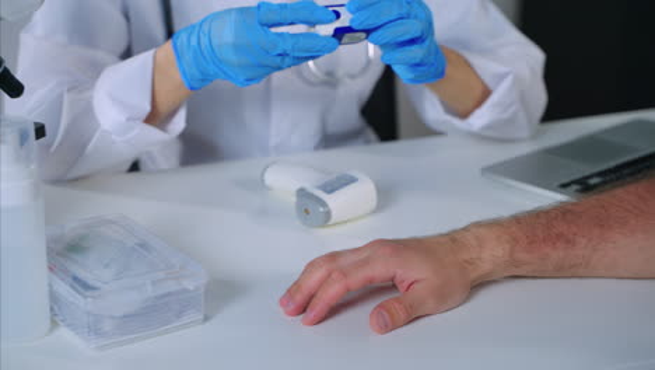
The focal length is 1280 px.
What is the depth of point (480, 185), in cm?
137.2
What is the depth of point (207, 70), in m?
1.305
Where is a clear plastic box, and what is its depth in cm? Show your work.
Location: (121, 282)
Opposite edges: (48, 261), (203, 307)
Apparent span = sqrt((203 - 48)^2 + (307 - 261)^2) = 162 px
Actual span ≈ 13.5 cm
Distance from the camera = focal length * actual span / apparent span = 1280 * 13.5 / 162 = 106.7 cm
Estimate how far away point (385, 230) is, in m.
1.254
